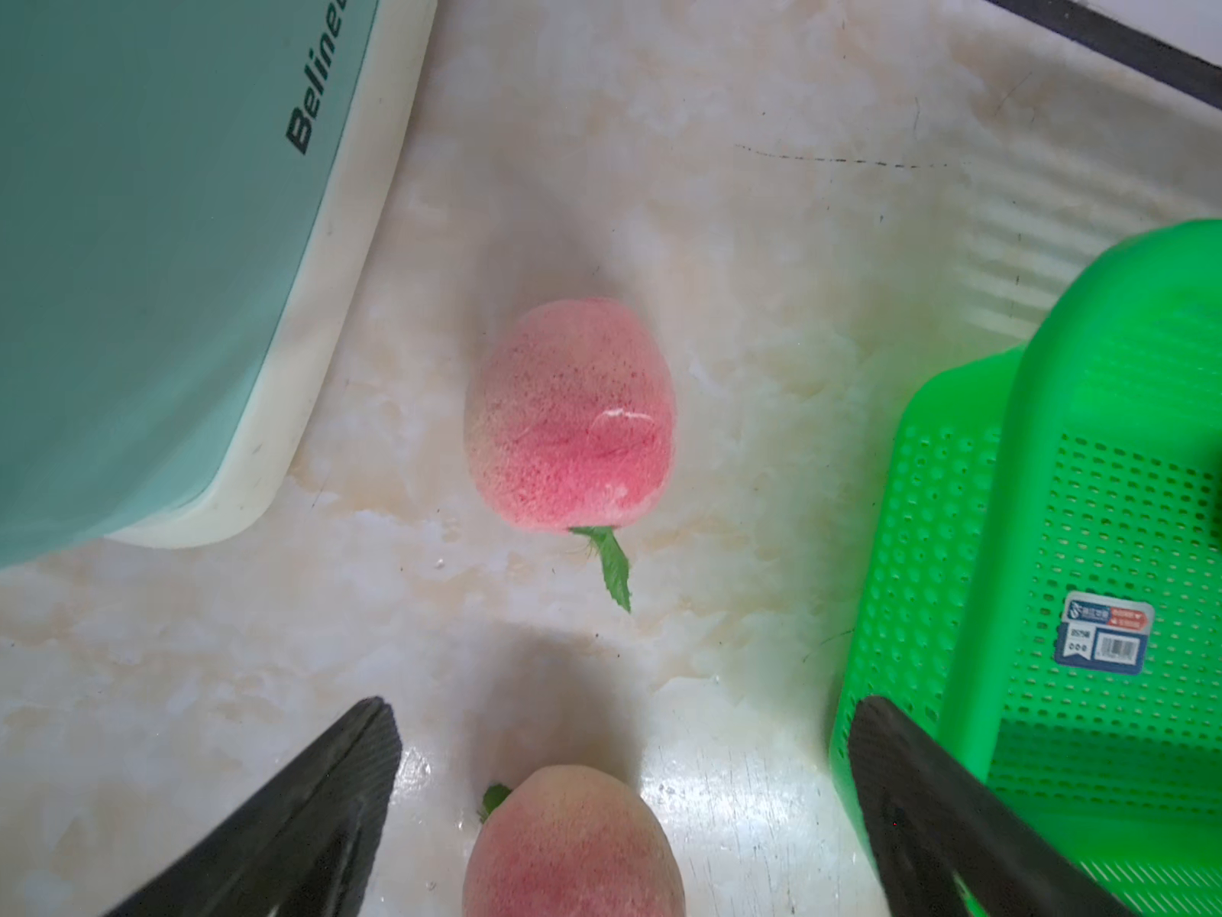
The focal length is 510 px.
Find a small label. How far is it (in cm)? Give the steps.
Location: (1102, 625)
Edges: (1098, 670), (1110, 597)
Size in the image = √((1110 - 1098)² + (670 - 597)²) = 74 px
True size ≈ 3.4 cm
Depth = focal length × true size / size in the image = 510 × 3.4 / 74 = 23.4 cm
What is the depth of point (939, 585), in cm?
17.4
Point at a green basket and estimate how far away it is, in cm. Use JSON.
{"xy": [1077, 456], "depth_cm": 24.1}
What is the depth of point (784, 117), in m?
0.210
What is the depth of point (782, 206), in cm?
21.3
